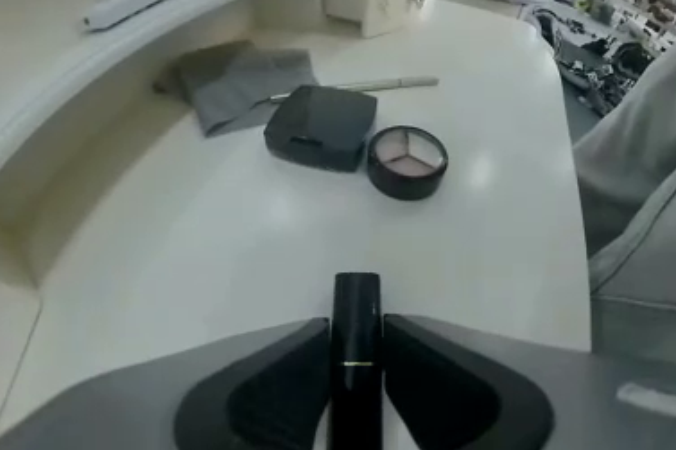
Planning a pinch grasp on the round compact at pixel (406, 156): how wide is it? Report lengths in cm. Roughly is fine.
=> Looks like 5 centimeters.
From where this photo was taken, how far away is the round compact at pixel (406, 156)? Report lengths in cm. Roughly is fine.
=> Roughly 16 centimeters from the viewpoint.
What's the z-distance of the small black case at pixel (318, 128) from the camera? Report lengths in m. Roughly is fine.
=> About 0.17 meters from the camera.
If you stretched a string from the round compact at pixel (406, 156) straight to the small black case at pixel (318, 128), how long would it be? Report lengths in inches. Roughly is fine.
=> Approximately 2 inches.
